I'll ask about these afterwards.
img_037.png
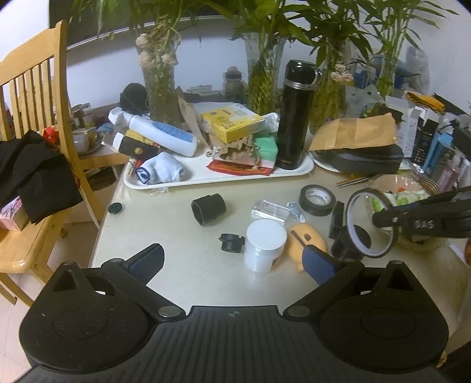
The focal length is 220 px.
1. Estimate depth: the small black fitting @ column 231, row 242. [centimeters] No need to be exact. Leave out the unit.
30
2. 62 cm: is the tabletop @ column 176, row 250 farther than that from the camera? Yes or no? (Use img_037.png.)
No
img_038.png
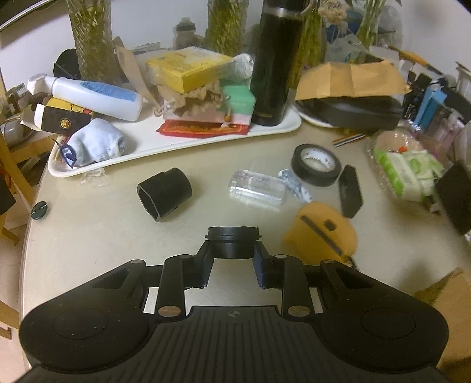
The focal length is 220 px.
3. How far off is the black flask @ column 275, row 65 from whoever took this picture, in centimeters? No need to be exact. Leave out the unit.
28
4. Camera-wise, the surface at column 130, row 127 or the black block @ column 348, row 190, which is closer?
black block @ column 348, row 190
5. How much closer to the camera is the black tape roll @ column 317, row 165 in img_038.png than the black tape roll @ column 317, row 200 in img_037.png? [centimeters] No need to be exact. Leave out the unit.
11
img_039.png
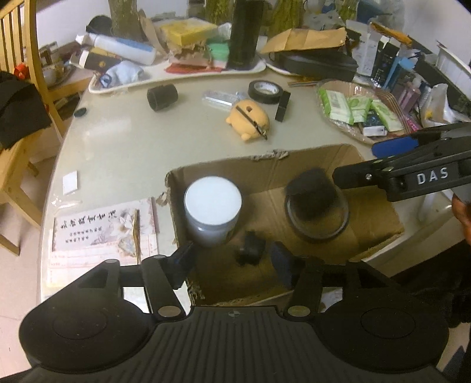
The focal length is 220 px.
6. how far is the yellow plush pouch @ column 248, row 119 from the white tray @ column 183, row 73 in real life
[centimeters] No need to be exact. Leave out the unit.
24
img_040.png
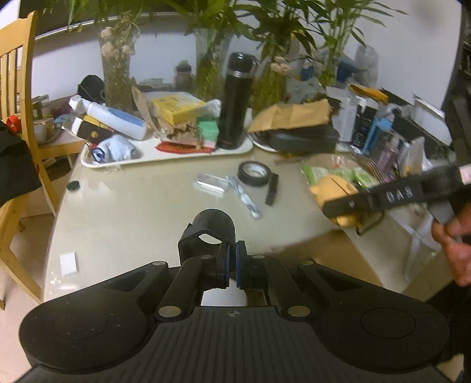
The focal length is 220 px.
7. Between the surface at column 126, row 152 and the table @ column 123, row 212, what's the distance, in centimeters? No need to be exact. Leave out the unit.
15
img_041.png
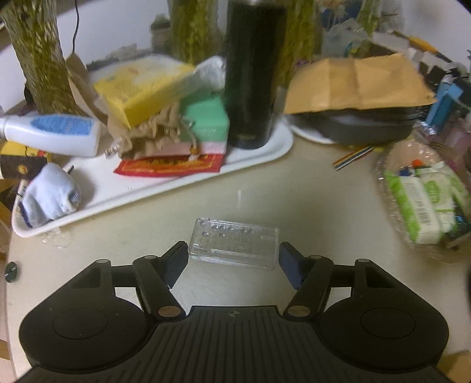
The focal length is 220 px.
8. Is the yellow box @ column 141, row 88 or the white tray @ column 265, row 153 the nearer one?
yellow box
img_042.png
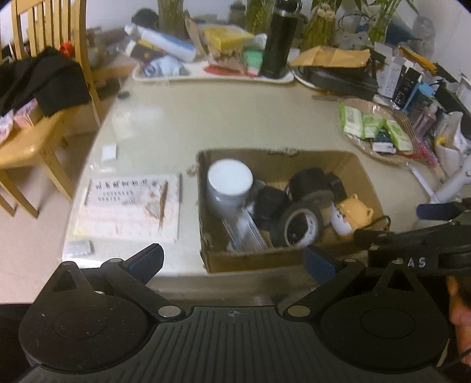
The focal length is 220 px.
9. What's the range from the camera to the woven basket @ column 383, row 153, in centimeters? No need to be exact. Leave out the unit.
39
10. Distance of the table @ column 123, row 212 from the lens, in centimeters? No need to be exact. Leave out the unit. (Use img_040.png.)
34
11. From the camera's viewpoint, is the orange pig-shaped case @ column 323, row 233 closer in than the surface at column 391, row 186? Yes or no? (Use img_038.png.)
Yes
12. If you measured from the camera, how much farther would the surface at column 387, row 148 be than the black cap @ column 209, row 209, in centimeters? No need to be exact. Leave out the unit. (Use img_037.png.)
7
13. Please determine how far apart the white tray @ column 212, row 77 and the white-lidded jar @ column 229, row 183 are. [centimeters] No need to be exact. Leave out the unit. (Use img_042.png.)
35
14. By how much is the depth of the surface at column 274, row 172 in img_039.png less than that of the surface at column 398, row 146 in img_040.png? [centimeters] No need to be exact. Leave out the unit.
28
